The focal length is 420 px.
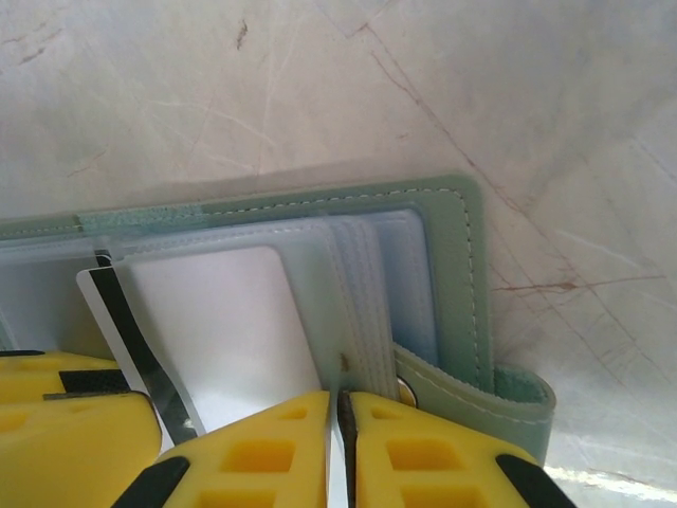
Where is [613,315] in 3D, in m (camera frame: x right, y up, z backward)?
(0.050, -0.011, -0.074)

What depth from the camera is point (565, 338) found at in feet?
0.259

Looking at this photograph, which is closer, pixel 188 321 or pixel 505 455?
pixel 505 455

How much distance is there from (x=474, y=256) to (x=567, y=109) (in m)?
0.028

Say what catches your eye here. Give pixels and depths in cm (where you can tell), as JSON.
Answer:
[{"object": "card holder", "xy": [465, 275], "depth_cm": 7.8}, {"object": "white card", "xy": [222, 329], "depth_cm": 9.2}, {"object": "tab clasp", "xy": [508, 397]}]

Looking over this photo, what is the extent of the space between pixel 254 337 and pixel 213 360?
1.4 centimetres

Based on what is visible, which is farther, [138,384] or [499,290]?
[138,384]

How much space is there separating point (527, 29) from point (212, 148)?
0.063 meters

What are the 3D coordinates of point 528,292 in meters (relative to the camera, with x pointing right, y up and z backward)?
(0.037, -0.007, -0.078)

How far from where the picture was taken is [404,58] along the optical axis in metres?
0.070

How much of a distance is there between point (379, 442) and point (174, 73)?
81 mm

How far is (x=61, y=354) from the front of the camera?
0.394ft

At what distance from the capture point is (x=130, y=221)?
104 mm

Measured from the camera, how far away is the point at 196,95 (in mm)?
86

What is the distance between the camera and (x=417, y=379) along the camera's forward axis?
0.080m

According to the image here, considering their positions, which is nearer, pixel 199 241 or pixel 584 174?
pixel 584 174

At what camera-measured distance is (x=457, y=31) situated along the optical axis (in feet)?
0.215

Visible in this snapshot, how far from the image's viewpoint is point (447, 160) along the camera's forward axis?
0.074 meters
